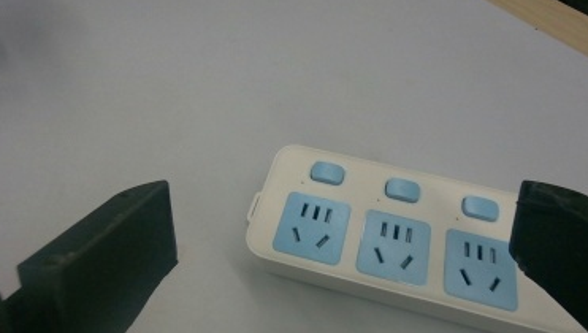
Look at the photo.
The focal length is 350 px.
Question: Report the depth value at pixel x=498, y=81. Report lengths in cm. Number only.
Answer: 26.5

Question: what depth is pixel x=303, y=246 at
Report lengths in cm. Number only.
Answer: 16.8

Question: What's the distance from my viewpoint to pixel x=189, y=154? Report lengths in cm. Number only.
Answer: 23.5

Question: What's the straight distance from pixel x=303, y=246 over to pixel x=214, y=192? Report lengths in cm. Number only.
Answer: 7.7

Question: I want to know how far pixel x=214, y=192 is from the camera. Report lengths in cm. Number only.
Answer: 21.9

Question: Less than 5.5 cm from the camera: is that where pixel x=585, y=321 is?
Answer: No.

